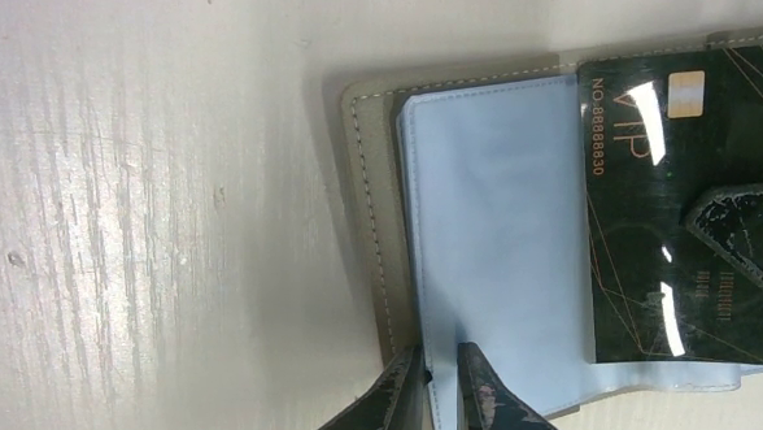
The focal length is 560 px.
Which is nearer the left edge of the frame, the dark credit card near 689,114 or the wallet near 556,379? the wallet
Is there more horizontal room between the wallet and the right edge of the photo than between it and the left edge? no
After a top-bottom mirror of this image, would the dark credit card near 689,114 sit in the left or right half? right
